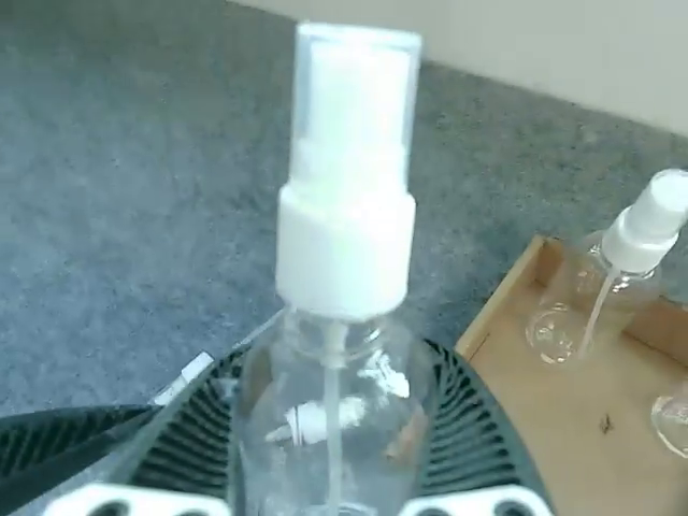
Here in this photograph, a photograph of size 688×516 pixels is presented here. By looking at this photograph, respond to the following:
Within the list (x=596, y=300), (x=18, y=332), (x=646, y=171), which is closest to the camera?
(x=596, y=300)

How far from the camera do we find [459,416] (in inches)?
3.54

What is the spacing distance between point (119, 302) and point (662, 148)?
1.301 feet

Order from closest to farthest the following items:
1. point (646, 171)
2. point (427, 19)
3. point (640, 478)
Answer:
point (640, 478) < point (646, 171) < point (427, 19)

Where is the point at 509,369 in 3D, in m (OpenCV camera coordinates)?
(0.088, 0.064, 0.279)

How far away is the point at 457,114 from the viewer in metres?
0.387

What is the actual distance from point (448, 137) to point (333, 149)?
0.316m

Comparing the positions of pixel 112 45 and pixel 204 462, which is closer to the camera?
pixel 204 462

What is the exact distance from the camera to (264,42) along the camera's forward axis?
44.9 centimetres

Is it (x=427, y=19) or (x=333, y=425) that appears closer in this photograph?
(x=333, y=425)

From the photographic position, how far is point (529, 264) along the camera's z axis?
0.910 feet

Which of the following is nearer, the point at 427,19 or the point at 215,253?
the point at 215,253

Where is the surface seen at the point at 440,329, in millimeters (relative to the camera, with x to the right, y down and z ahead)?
(51, 43, 296)

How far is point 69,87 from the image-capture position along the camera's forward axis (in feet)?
1.430

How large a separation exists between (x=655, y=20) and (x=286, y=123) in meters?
0.270

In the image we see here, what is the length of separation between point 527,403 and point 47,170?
38.9cm

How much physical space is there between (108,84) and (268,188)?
0.658ft

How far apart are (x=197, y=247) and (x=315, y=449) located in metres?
0.268

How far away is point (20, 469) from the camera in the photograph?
121 mm

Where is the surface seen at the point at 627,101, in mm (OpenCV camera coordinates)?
(205, -119, 368)

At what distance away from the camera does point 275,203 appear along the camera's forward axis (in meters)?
0.354

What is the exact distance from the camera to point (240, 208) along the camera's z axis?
0.353m

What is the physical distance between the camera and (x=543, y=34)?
36.5 cm
